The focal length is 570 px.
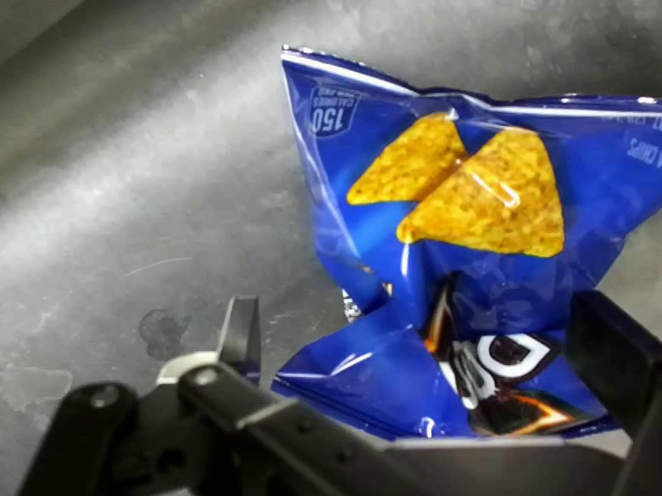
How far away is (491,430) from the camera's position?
0.169 meters

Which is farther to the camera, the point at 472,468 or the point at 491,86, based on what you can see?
the point at 491,86

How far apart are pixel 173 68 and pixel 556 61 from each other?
13.7cm

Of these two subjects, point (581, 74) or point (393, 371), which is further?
point (581, 74)

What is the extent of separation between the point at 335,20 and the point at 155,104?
73mm

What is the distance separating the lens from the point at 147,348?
0.246 metres

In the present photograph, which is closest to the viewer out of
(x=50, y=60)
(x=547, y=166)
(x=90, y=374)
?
(x=547, y=166)

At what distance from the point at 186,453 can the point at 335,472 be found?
3.6 cm

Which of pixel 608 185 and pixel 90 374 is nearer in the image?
pixel 608 185

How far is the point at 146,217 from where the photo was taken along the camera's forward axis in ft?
0.743

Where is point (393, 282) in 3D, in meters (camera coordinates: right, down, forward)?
(0.018, 0.010, 0.164)

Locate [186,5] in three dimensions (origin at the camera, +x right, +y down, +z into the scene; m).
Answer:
(-0.051, -0.085, 0.201)

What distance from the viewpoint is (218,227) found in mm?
228

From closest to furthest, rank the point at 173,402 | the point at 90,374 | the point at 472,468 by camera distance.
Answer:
the point at 472,468 → the point at 173,402 → the point at 90,374

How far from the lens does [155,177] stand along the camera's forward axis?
221mm

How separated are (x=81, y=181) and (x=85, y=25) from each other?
0.058 meters

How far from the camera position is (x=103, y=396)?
106 millimetres

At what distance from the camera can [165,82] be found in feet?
0.685

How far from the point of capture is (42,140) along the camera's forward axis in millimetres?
215

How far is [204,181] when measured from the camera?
0.222 m

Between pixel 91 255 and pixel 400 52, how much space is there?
14.5 cm

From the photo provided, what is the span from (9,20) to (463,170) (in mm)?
161

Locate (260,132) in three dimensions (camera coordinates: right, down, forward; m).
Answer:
(-0.027, -0.044, 0.216)
